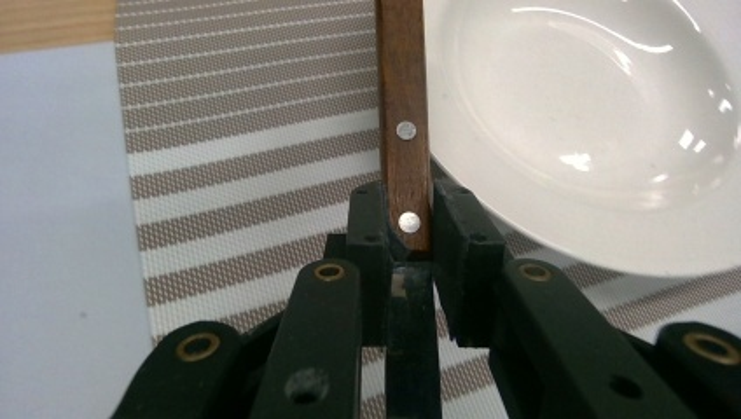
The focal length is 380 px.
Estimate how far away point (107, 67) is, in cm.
18.2
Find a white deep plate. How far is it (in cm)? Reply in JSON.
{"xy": [582, 88], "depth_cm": 20.6}
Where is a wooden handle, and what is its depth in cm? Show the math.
Position in the image: (413, 166)
Edge pixels: (381, 127), (427, 125)
Size in pixels = sqrt((427 - 381)^2 + (127 - 125)^2) = 46 px
True size: about 1.3 cm
Depth = focal length * true size / size in pixels = 380 * 1.3 / 46 = 10.7 cm
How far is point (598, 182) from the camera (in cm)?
18.1
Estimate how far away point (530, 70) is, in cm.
20.6
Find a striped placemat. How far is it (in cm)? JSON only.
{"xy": [249, 72], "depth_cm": 19.1}
